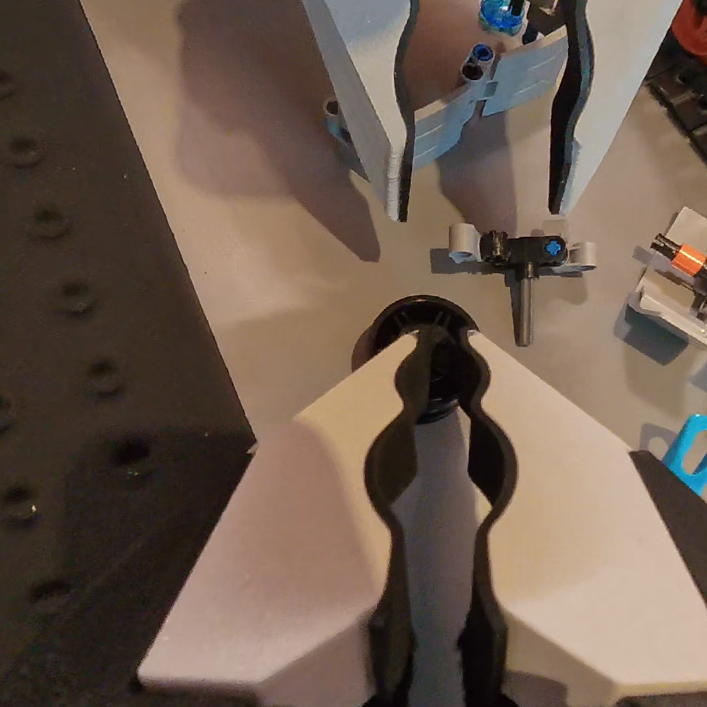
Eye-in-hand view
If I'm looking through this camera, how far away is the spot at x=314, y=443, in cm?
About 9.7 cm from the camera.
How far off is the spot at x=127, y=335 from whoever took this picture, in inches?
I'd estimate 6.2 in.
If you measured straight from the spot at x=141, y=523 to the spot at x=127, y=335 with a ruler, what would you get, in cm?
Looks like 4.5 cm.
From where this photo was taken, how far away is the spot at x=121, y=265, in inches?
6.5 in, roughly.
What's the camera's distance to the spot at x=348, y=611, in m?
Estimated at 0.069 m.
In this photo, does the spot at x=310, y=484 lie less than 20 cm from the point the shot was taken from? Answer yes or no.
Yes
